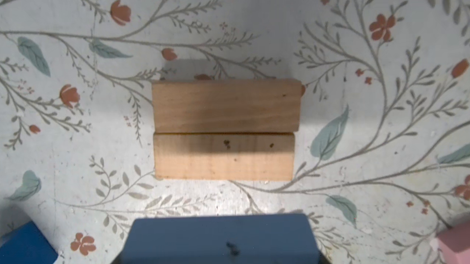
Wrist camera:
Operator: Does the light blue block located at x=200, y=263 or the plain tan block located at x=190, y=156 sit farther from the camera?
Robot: The plain tan block.
